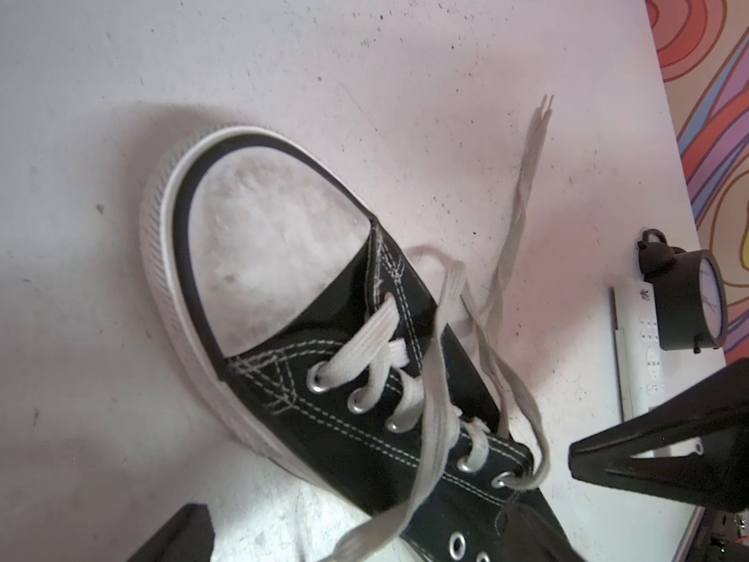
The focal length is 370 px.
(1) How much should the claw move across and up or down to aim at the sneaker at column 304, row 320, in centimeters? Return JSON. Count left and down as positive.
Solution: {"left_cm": 1.5, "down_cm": -3.6}
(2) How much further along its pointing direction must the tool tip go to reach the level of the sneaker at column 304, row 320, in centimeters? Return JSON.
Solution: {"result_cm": 3.9}
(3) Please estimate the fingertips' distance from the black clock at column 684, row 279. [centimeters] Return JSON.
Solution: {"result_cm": 38.0}
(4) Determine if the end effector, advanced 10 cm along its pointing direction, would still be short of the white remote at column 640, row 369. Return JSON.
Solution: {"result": true}
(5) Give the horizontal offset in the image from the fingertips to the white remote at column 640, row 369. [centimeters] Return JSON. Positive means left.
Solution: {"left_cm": -22.4}
